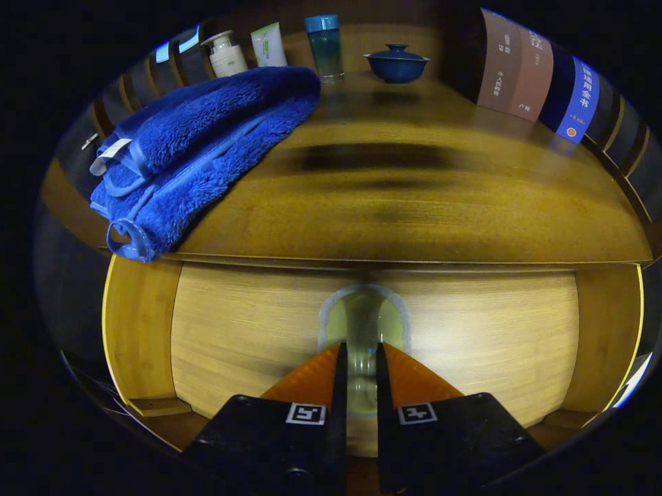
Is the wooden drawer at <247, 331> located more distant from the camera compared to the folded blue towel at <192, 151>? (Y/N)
Y
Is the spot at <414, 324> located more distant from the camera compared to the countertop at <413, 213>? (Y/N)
Y
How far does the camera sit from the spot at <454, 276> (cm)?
Relative to the camera, the spot at <454, 276> sits at a depth of 17.8 centimeters.
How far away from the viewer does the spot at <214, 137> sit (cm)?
The spot at <214, 137> sits 10.3 centimeters from the camera.
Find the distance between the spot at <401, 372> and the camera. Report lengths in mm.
Measured from the camera, the spot at <401, 372> is 93 millimeters away.
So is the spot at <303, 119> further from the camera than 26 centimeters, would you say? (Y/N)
N
